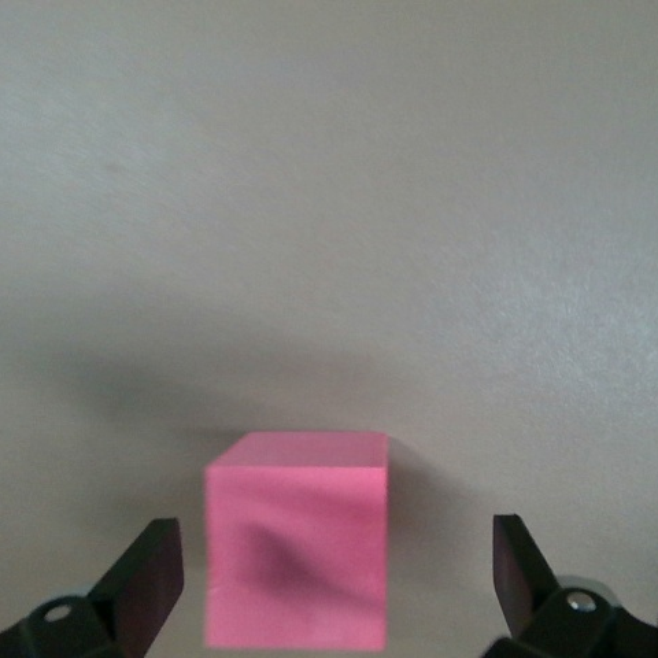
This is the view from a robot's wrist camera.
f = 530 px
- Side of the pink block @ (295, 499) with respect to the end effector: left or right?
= left
